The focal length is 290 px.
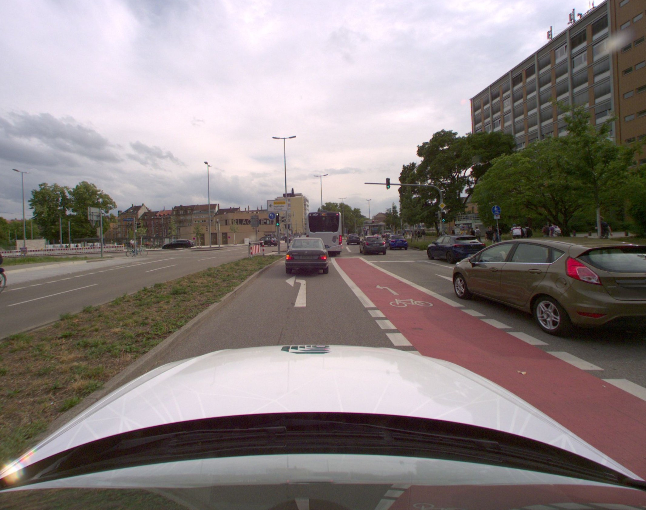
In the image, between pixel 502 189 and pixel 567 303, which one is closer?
pixel 567 303

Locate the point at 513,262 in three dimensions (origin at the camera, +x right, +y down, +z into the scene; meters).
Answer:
(3.39, 0.11, 5.60)

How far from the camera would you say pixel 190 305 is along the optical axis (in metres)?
5.94

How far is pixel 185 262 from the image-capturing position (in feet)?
55.8

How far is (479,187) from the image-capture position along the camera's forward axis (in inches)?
997

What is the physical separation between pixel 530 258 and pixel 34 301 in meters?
11.3

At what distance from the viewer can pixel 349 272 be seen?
1198 cm

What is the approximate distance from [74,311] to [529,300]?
8.40m

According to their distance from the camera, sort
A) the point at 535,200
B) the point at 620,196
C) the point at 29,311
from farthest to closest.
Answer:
the point at 535,200 > the point at 620,196 > the point at 29,311

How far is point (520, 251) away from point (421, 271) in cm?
706

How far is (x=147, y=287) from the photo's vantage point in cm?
847

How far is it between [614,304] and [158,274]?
1292 centimetres

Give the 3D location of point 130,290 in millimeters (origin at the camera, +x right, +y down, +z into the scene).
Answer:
(-5458, 991, 8016)

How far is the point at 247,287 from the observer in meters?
8.60

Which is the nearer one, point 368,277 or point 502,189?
point 368,277

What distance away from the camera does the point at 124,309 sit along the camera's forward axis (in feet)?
17.9

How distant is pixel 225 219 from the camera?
233 feet

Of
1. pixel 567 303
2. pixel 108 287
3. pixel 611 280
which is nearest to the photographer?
pixel 611 280

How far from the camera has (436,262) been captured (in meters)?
15.8

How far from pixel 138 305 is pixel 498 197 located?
25.0 meters

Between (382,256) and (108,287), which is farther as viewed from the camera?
(382,256)

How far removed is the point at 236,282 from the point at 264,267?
4.02 m

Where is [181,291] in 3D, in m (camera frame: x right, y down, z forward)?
(-3.48, 0.88, 7.05)
